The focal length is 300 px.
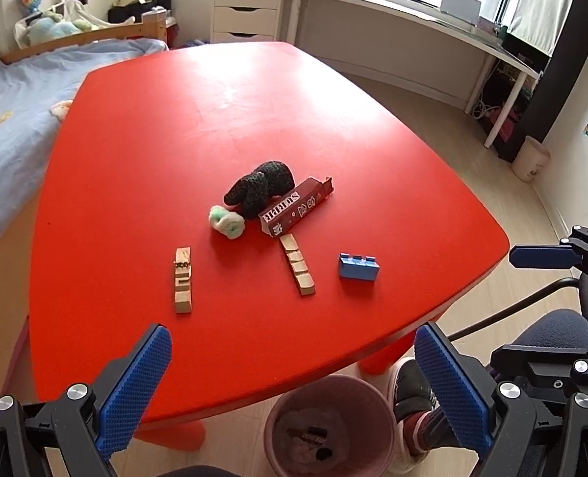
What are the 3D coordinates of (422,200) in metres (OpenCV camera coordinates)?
(0.150, -0.045, 0.328)

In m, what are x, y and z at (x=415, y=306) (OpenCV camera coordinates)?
(0.103, 0.058, 0.237)

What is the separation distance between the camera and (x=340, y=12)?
59.87 inches

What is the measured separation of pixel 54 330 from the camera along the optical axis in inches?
6.97

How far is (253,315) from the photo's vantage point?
0.710 feet

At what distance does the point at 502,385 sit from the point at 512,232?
1354mm

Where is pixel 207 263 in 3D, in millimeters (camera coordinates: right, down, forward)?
(-71, 20, 239)

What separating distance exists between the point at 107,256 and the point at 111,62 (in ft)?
2.494

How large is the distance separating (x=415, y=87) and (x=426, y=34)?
415mm

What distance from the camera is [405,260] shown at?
26.8 cm

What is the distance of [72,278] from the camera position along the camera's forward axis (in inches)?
8.23

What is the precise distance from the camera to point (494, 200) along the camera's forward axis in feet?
3.914

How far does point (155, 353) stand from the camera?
96 mm

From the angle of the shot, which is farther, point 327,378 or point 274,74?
point 274,74

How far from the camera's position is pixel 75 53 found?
70.7 cm

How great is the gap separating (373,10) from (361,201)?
1875mm

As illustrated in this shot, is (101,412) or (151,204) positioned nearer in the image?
(101,412)

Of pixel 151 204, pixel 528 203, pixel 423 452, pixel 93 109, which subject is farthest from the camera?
pixel 528 203

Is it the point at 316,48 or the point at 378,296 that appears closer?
the point at 378,296

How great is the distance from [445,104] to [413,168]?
1967 mm

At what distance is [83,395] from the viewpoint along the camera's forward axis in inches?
2.40

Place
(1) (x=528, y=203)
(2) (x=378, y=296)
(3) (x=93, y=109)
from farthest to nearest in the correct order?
(1) (x=528, y=203) > (3) (x=93, y=109) > (2) (x=378, y=296)

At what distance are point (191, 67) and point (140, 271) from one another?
47.0 centimetres
